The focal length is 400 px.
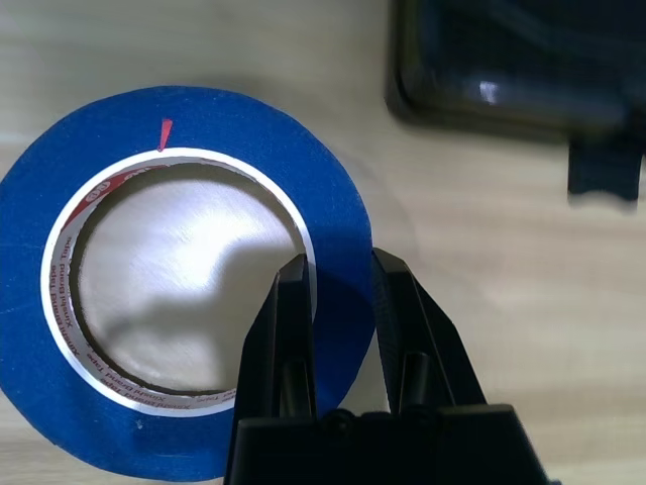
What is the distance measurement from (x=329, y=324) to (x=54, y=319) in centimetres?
8.7

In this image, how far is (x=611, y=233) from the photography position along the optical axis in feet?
0.589

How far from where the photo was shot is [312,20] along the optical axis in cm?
16.4

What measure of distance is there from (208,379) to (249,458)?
0.102 metres

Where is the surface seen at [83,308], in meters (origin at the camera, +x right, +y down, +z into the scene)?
(-0.088, 0.025, 0.149)

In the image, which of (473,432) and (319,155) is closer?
(473,432)

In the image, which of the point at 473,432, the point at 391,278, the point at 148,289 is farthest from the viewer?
the point at 148,289

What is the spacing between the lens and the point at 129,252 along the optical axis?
0.154m

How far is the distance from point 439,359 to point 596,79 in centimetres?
14.0

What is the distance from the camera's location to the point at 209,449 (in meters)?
0.130

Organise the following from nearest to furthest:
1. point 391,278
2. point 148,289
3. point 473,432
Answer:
point 473,432 → point 391,278 → point 148,289

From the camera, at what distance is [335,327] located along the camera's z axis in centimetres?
13.1

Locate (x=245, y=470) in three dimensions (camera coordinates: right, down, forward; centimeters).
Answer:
(-1.1, 3.5, 6.0)

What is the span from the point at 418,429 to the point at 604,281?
15.9cm

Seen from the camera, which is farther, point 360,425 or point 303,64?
point 303,64

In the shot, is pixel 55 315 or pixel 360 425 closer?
pixel 360 425

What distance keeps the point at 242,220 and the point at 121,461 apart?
92mm

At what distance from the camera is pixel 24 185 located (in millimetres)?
123

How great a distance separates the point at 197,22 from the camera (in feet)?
0.513

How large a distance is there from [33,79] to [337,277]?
13.2 cm

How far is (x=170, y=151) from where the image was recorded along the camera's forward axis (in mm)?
133

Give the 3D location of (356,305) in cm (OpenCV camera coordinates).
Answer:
(1.3, 2.1, 13.2)

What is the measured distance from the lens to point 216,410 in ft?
0.429
